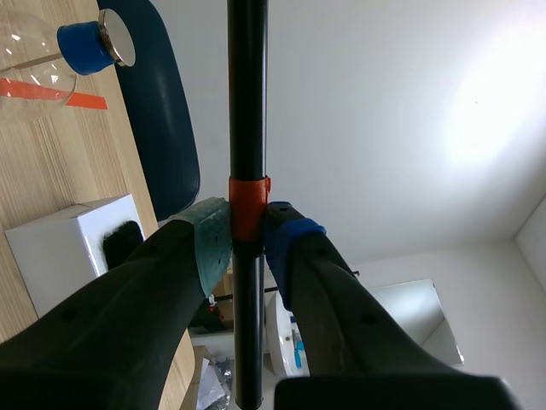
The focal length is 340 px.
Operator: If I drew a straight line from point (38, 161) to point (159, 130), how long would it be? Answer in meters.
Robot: approx 0.316 meters
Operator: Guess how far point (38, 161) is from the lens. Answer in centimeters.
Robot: That's 37.6 centimeters.
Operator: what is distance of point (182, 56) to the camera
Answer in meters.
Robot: It's roughly 1.237 meters from the lens.
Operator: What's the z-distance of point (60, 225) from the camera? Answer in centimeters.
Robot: It's roughly 30.9 centimeters from the lens.
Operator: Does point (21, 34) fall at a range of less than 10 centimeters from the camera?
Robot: No.
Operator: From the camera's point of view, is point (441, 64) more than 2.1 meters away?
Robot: No.
